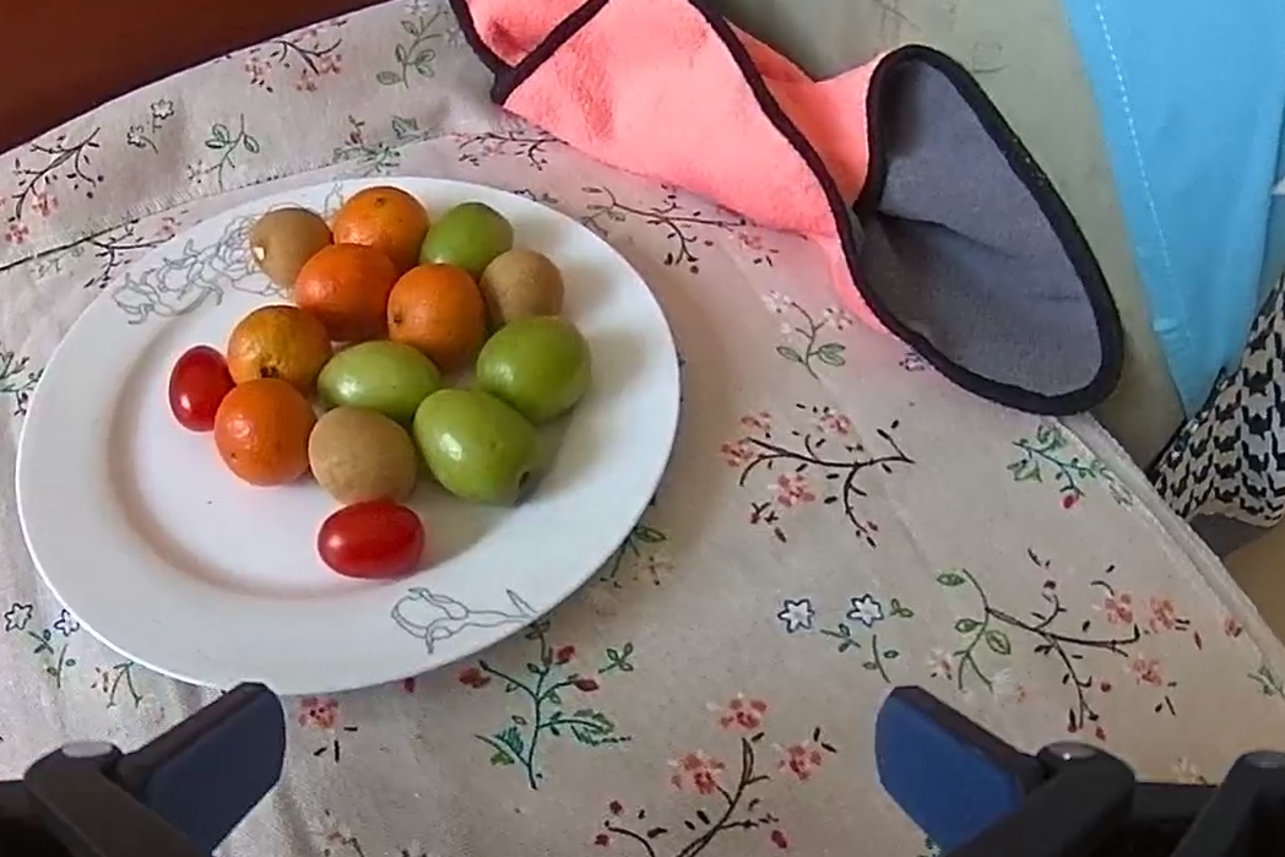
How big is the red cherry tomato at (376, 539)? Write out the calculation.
True size ≈ 2.7 cm
Endpoints: (318, 539), (423, 539)
Apparent size = 423 - 318 = 105 px
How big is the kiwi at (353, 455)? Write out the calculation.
True size ≈ 2.8 cm
Endpoints: (309, 458), (415, 451)
Apparent size = √((415 - 309)² + (458 - 451)²) = 106 px
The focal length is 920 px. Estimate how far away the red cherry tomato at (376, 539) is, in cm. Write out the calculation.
Distance from the camera = focal length × true size / apparent size = 920 × 2.7 / 105 = 23.7 cm
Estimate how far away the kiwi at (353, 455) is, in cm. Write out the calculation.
Distance from the camera = focal length × true size / apparent size = 920 × 2.8 / 106 = 24.3 cm
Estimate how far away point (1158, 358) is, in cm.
25.5
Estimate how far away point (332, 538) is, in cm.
22.6
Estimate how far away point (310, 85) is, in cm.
34.4
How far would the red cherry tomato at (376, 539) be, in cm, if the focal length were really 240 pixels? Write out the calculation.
Distance from the camera = focal length × true size / apparent size = 240 × 2.7 / 105 = 6.2 cm
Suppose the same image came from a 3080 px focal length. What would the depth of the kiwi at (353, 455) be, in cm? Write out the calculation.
Distance from the camera = focal length × true size / apparent size = 3080 × 2.8 / 106 = 81.4 cm
